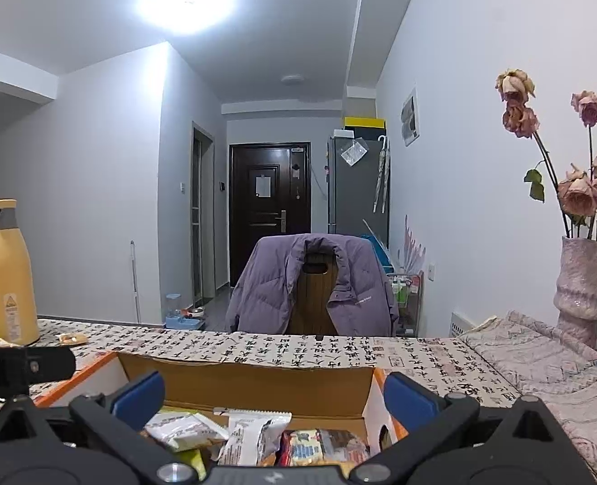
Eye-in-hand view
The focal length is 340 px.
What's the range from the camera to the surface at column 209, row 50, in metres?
Around 2.95 m

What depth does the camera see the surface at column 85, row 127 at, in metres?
Around 2.63 m

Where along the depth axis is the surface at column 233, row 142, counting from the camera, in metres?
Around 4.77 m

